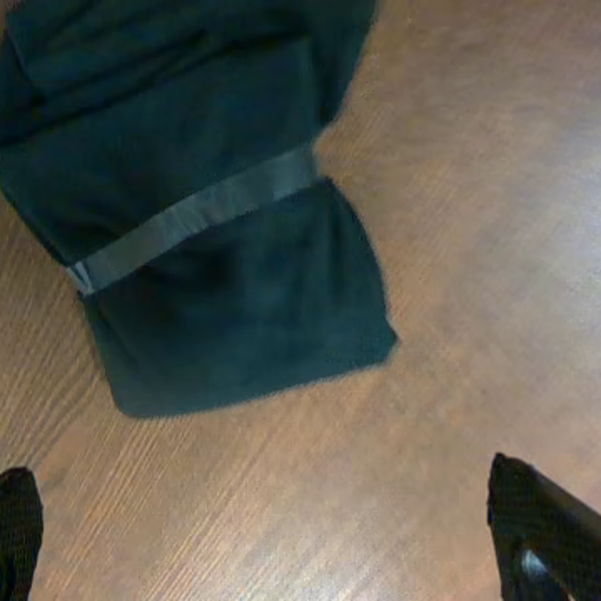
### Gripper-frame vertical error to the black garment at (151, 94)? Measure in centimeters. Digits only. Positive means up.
5.7

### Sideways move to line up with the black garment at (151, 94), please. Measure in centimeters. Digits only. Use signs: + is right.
-3.5

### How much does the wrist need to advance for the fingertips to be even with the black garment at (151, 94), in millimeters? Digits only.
146

